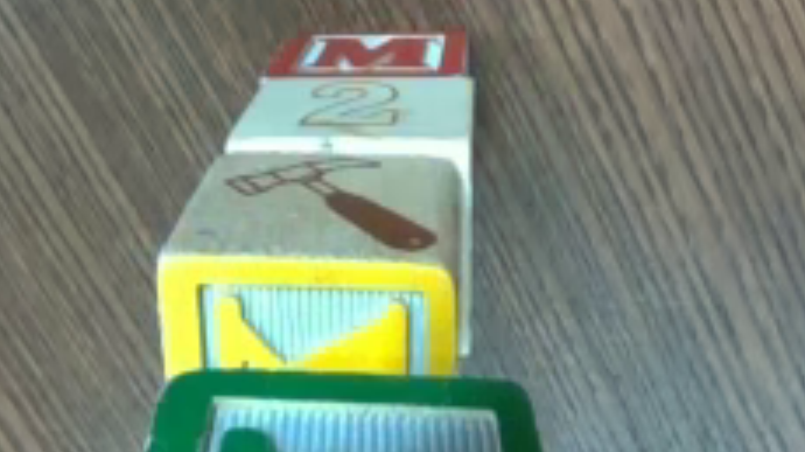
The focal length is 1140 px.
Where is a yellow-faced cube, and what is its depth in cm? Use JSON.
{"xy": [309, 254], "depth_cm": 11.3}
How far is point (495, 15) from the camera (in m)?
0.19
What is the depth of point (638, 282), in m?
0.21
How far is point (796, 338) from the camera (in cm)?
20.6
